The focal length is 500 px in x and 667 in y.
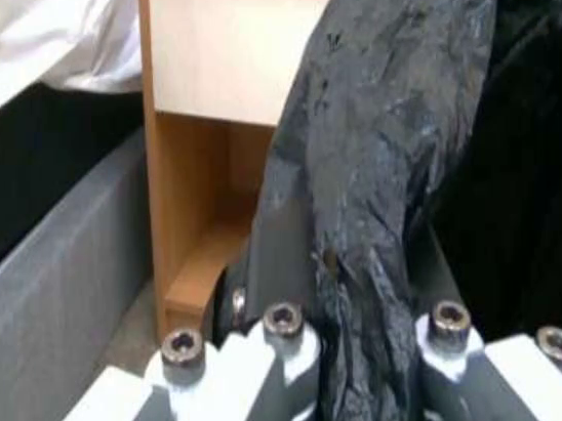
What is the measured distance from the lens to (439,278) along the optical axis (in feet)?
0.340

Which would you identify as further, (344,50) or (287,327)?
(344,50)

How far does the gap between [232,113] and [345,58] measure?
18.65 inches

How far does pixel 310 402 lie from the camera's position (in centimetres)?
9.1

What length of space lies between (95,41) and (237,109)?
0.181 metres

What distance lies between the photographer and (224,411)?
0.245 feet

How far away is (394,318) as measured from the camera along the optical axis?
3.62 inches

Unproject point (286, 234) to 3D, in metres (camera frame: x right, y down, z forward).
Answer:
(0.001, 0.004, 0.110)

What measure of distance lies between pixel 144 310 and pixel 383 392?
745mm

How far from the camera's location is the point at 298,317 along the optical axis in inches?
3.61

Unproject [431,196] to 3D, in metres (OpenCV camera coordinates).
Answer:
(0.033, -0.002, 0.109)

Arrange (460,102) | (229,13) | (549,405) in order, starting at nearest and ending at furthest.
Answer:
(549,405)
(460,102)
(229,13)

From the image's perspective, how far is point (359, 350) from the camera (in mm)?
92

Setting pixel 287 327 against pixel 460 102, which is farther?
pixel 460 102

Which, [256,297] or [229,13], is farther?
[229,13]

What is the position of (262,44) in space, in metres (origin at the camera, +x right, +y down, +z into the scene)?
(-0.021, -0.139, 0.554)

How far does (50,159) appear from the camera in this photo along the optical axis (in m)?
0.591

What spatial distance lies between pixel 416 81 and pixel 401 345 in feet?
0.162

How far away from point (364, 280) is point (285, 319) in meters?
0.016

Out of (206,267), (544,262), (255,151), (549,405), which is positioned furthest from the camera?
(255,151)

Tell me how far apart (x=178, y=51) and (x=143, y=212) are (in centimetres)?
27.7

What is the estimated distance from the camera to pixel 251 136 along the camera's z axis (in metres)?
0.937

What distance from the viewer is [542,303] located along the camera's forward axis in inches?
8.48
